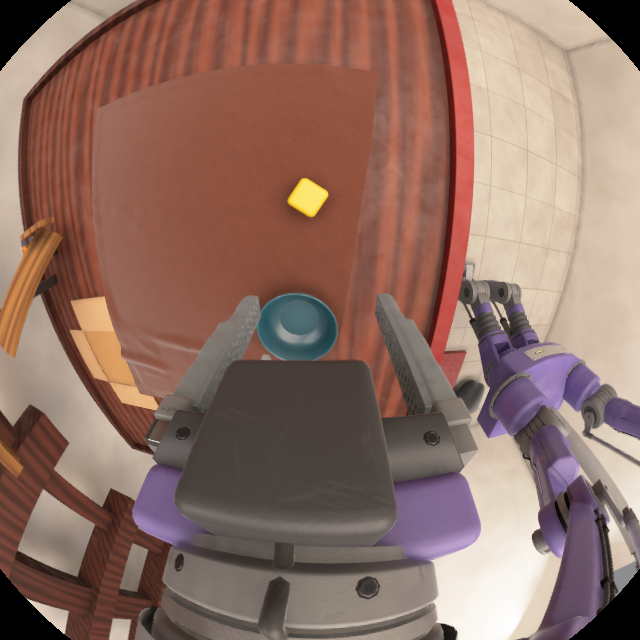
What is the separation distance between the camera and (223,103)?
286mm

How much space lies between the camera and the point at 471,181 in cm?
32.7

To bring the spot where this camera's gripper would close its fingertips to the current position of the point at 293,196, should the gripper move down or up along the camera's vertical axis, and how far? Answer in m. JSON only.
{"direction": "up", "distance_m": 0.176}

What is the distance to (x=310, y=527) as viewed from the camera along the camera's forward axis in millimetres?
22

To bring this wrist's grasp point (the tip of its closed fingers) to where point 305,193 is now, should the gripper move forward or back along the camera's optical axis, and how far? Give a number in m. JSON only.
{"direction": "forward", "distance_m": 0.164}

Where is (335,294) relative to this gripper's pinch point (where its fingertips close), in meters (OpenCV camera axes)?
(0.032, -0.039, 0.300)

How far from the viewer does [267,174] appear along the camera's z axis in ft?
1.178

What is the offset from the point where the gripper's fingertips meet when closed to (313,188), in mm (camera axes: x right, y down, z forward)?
(-8, -186, 160)

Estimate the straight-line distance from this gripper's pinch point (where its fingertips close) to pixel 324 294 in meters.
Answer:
0.304

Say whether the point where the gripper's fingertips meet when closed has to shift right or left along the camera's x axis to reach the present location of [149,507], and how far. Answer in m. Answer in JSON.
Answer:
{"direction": "left", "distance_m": 0.037}

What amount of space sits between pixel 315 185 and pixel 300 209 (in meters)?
0.044

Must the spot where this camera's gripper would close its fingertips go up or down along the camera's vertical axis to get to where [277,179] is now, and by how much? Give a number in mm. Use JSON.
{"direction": "up", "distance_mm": 229}

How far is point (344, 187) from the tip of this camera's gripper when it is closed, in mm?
297

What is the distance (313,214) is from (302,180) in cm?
5.6

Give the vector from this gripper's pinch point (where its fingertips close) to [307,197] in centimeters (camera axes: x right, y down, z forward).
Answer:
(-1.7, -17.4, 16.7)

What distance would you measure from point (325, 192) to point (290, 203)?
0.056 metres

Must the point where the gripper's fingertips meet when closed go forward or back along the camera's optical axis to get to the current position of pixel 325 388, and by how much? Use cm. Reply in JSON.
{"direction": "back", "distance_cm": 12.5}

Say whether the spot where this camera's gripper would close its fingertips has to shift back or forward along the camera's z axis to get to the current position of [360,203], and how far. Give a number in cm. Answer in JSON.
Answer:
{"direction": "forward", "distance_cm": 21.4}

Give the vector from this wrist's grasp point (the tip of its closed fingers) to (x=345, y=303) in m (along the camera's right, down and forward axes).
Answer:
(0.052, -0.022, 0.308)

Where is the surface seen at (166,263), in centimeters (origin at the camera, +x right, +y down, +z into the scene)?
(-32.5, -11.9, 43.7)
